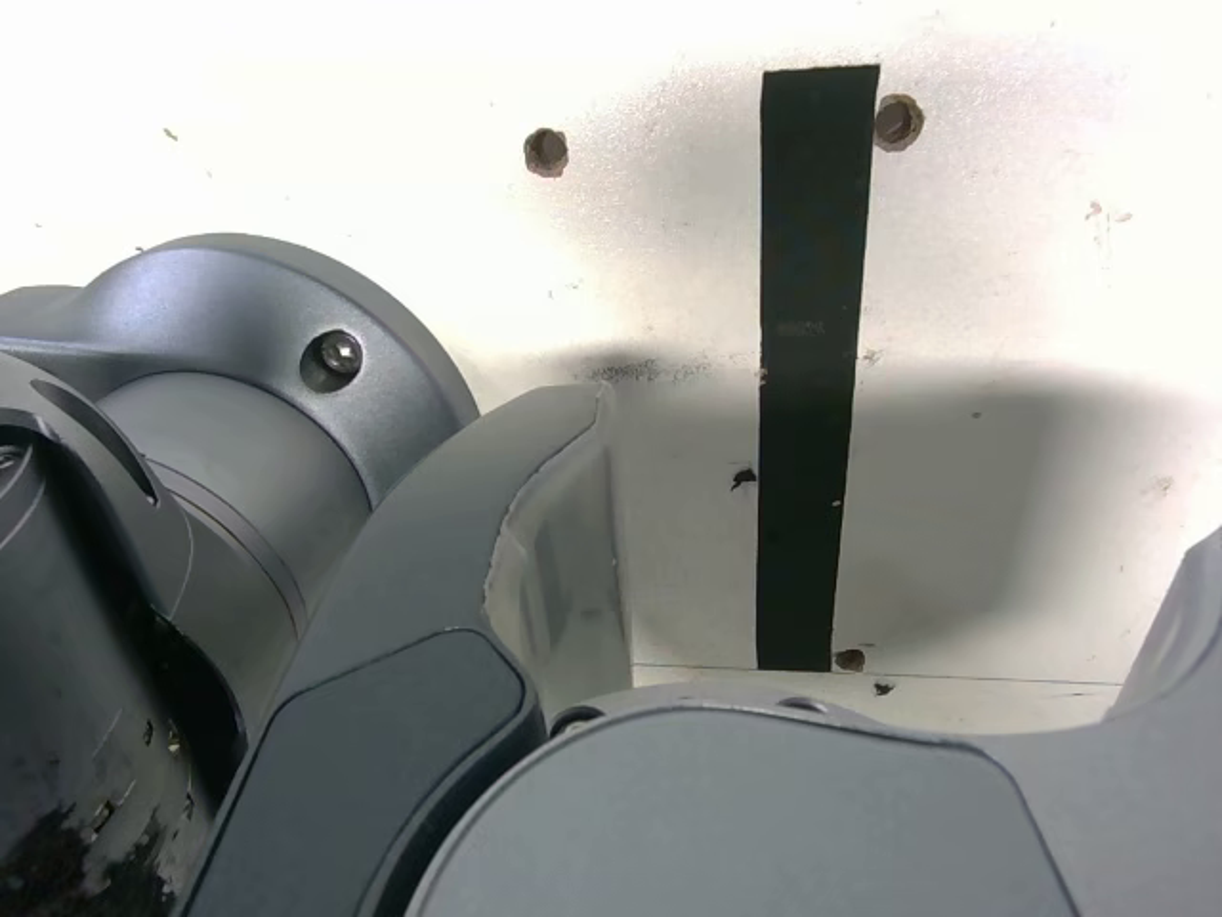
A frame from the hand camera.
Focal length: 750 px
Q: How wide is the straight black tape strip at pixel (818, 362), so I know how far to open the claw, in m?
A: 0.020 m
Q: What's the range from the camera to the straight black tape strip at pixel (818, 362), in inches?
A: 6.2 in
